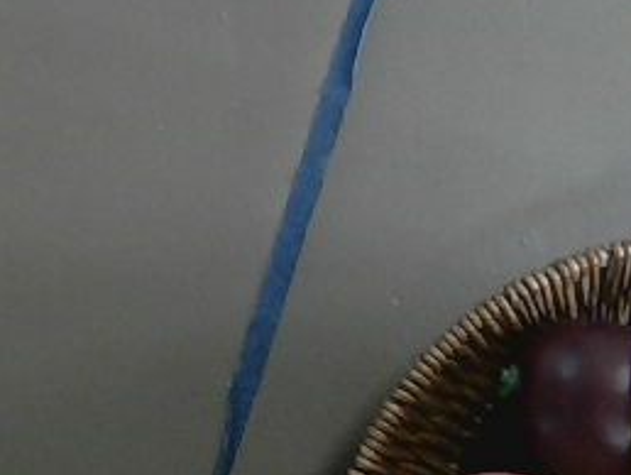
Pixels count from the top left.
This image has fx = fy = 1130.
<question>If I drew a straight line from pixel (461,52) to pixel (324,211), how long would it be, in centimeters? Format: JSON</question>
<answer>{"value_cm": 7.5}</answer>
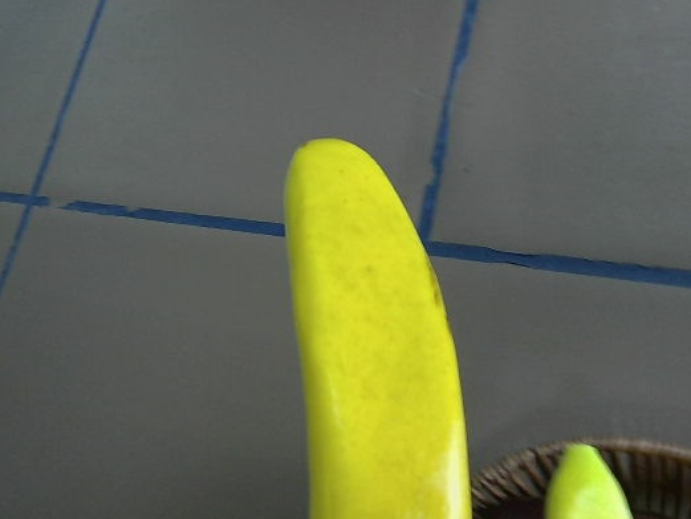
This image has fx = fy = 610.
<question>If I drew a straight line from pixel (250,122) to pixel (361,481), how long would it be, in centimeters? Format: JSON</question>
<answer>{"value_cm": 42.8}</answer>
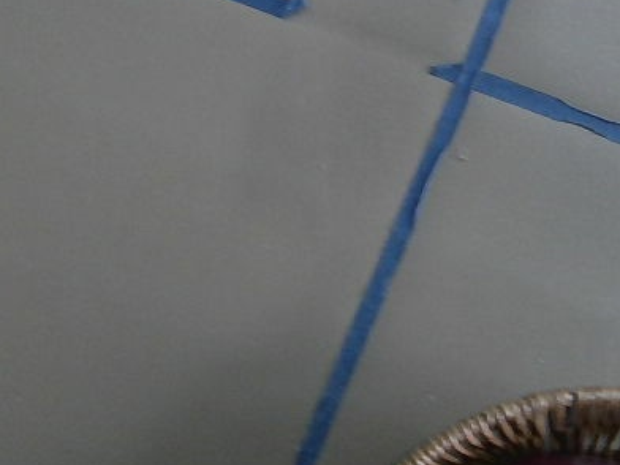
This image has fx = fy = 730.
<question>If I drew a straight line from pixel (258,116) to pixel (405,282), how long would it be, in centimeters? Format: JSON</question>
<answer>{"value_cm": 10.7}</answer>
